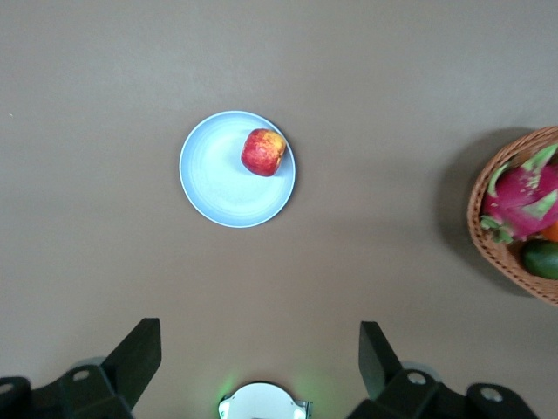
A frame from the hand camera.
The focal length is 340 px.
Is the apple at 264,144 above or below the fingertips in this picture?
above
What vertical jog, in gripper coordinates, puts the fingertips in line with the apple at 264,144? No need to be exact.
up: 135 millimeters
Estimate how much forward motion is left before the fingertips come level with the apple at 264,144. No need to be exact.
approx. 361 millimeters
